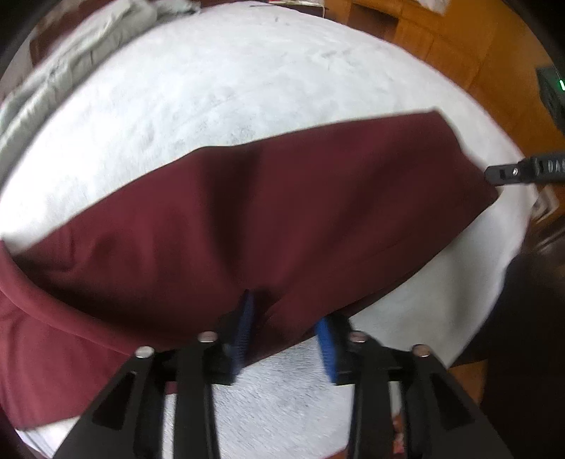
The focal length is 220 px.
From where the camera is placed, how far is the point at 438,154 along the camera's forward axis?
0.164 metres

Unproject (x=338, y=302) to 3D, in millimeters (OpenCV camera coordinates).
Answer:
(30, 32, 108)

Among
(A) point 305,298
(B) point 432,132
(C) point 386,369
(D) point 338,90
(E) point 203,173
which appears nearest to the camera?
(C) point 386,369

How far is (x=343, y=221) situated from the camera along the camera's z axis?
0.437 ft

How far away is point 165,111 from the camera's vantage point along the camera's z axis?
0.747 ft

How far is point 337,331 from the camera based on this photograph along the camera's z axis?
0.084 meters

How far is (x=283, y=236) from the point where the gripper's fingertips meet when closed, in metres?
0.037

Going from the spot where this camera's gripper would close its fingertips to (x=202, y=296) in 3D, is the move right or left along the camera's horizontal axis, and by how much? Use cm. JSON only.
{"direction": "left", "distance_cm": 4.8}

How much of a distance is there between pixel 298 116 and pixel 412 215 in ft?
0.525

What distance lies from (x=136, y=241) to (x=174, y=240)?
3.3 cm

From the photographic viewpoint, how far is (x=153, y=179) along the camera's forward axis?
0.140 meters

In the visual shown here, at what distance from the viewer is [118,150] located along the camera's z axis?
0.660 feet

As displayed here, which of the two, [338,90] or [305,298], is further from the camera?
[338,90]

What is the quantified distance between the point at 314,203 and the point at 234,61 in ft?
1.135

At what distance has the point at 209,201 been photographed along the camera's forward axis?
13.1cm

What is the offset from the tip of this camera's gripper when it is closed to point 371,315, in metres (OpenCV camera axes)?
(0.065, 0.019, 0.009)

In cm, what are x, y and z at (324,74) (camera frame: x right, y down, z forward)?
(6.7, -25.8, 26.1)

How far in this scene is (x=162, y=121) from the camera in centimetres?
21.7

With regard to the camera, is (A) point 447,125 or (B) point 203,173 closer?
(B) point 203,173

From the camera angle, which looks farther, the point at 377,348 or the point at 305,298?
the point at 305,298

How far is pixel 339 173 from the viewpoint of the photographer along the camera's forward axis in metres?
0.144

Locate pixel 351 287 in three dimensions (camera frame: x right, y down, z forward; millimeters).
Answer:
(39, 26, 113)

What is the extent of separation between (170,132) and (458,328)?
36.1 cm

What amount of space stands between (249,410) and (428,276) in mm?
172

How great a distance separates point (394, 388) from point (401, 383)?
0.085m

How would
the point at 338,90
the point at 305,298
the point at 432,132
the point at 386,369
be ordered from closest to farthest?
1. the point at 386,369
2. the point at 305,298
3. the point at 432,132
4. the point at 338,90

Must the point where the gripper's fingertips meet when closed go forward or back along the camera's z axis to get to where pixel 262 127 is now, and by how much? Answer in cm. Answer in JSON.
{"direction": "forward", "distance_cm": 7.4}
